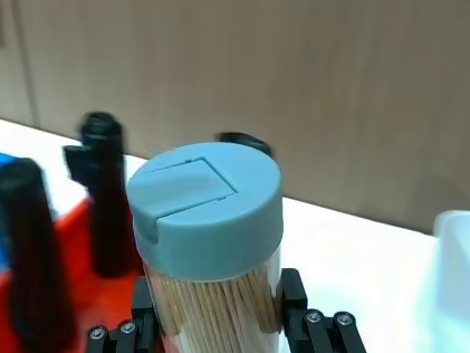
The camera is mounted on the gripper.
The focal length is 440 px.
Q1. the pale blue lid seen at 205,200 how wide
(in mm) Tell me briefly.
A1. Close to 40 millimeters.

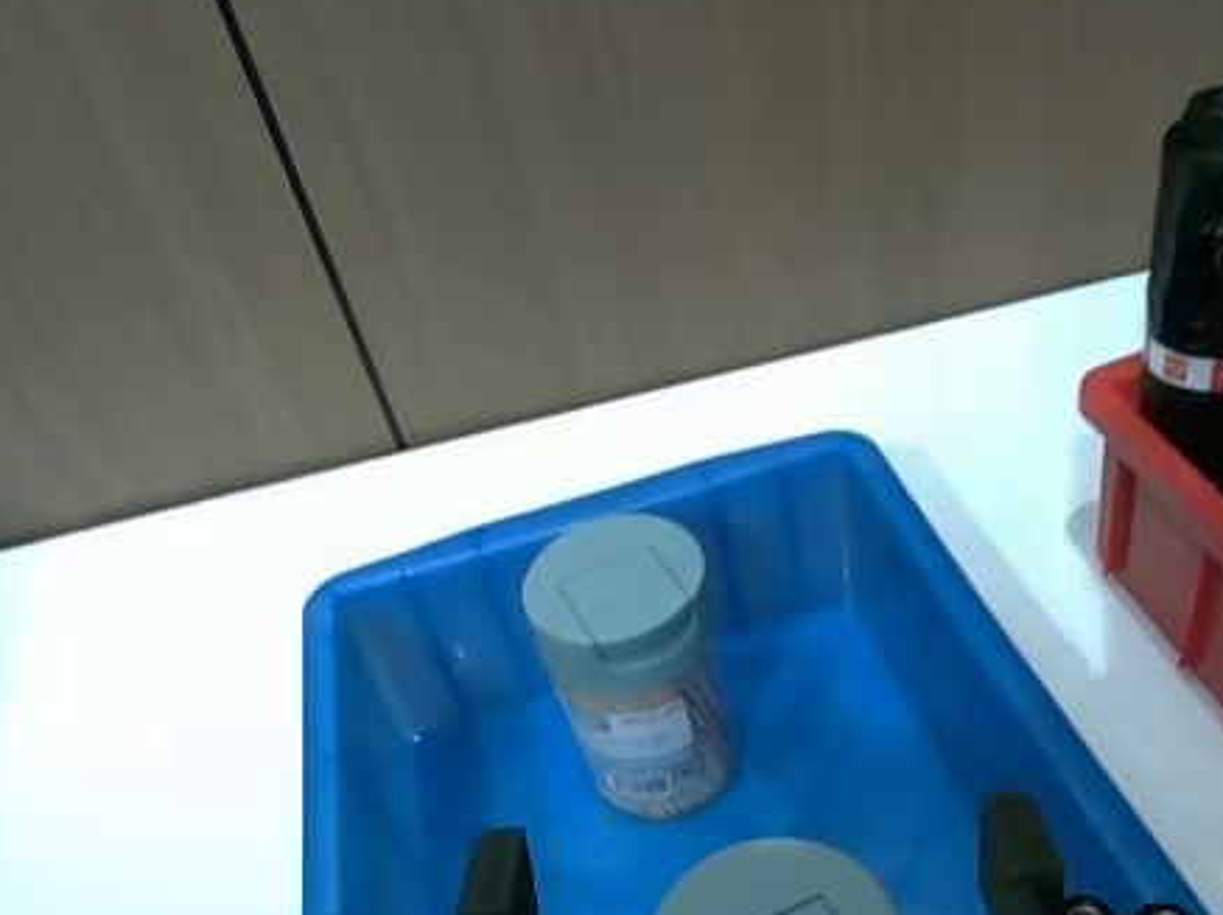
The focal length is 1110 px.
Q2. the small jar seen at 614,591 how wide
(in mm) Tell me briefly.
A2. Close to 42 millimeters.

